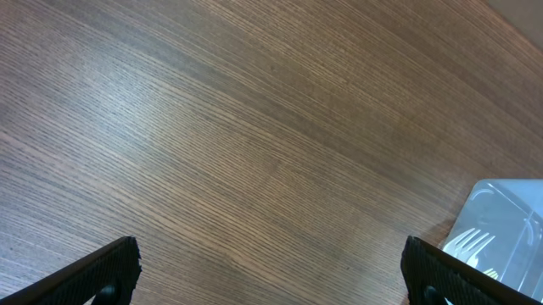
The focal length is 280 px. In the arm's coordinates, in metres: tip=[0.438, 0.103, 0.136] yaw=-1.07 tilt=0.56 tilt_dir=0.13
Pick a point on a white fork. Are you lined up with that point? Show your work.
White fork: pixel (464, 246)
Where the gripper would land: (232, 202)
Offset right in the picture ≈ 0.247 m
Offset up in the picture ≈ -0.052 m
Picture right, in the arm's axes = (cos(yaw), sin(yaw)) = (cos(-1.07), sin(-1.07)) = (0.480, -0.877)
Picture up, in the arm's axes = (-sin(yaw), cos(yaw)) = (0.877, 0.480)
Move = offset right · picture right + offset up · picture up = 0.247 · (0.480, -0.877) + (-0.052) · (0.877, 0.480) = (0.073, -0.242) m
New position = tip + move = (0.438, 0.103) + (0.073, -0.242) = (0.511, -0.139) m
Length of the move = √(0.073² + (-0.242)²) = 0.253 m
Lined up (within 0.02 m)? 0.253 ≥ 0.02, so no
